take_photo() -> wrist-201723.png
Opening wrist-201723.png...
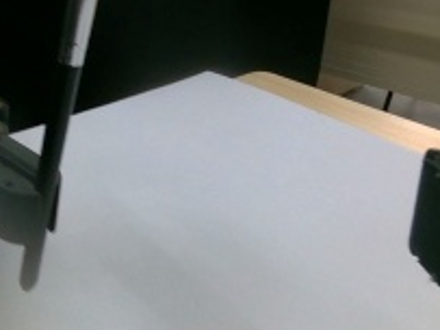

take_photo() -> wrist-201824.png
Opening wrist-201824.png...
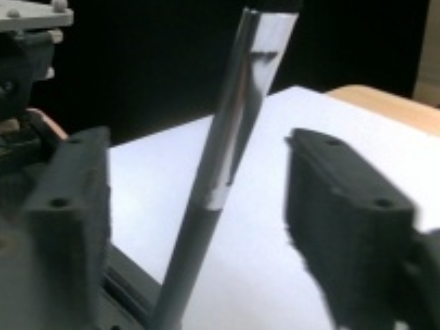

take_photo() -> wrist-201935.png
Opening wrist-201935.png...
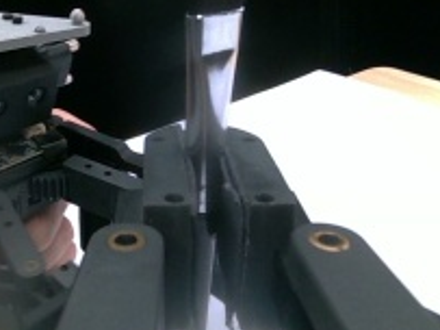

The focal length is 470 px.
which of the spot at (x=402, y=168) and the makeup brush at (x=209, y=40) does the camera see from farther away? Of the spot at (x=402, y=168) and the makeup brush at (x=209, y=40), the camera is farther from the spot at (x=402, y=168).
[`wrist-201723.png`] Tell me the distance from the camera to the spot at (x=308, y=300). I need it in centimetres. Along the camera's viewing axis, the spot at (x=308, y=300) is 31.2cm out.
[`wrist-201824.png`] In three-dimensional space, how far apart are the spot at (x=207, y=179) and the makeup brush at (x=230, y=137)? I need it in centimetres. Straight-line distance, the spot at (x=207, y=179) to the makeup brush at (x=230, y=137): 1.0cm.
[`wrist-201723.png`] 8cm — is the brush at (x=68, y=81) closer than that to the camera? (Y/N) N
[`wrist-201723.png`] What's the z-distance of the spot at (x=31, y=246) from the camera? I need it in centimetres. The spot at (x=31, y=246) is at a depth of 16.5cm.
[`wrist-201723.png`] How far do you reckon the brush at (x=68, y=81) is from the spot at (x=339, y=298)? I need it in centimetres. Straight-line distance, the brush at (x=68, y=81) to the spot at (x=339, y=298): 24.1cm.
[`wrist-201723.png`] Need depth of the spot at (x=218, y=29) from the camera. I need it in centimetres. The range from the camera to the spot at (x=218, y=29) is 125.0cm.
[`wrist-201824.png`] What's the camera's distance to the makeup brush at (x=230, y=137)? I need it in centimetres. In camera coordinates, the makeup brush at (x=230, y=137) has a depth of 8.8cm.
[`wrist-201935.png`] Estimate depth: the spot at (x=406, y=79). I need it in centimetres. The estimated depth of the spot at (x=406, y=79) from the camera is 62.7cm.
